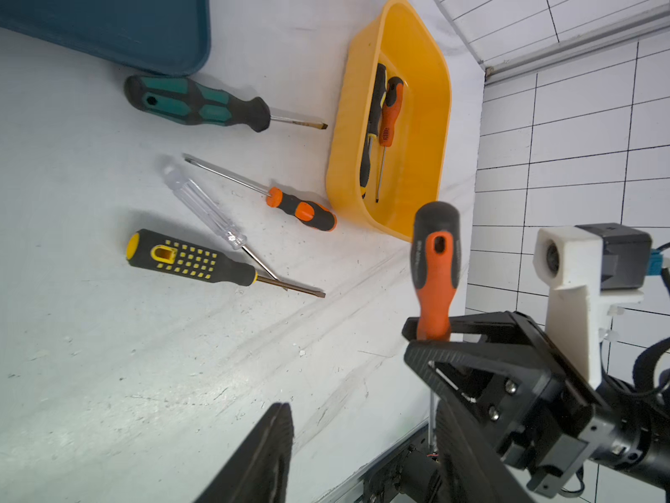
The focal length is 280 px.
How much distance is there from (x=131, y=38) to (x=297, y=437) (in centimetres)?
37.8

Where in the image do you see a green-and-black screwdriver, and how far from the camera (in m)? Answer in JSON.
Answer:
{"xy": [197, 105], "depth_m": 0.212}

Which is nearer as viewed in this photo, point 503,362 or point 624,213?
point 503,362

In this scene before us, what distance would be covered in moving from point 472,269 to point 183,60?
0.691 meters

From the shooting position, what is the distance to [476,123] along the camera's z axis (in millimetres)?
621

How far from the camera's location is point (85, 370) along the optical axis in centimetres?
20.5

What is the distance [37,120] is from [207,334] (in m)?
0.172

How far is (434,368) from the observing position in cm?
17.7

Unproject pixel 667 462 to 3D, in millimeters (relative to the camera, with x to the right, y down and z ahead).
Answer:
(182, 109, 140)

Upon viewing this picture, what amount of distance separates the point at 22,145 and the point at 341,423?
1.304ft

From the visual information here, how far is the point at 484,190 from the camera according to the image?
2.234 feet

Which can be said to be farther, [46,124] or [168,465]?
[168,465]

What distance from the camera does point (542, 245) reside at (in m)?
0.156

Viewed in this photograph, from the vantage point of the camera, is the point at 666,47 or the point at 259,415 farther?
the point at 666,47

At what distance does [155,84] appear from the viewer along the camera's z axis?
0.195 metres

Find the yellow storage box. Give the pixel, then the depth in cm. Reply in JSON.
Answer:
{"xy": [346, 110], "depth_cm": 30.2}

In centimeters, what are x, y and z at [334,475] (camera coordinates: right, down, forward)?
(0.0, 28.5, 38.5)

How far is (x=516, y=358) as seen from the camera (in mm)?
152

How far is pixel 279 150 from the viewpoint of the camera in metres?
0.290
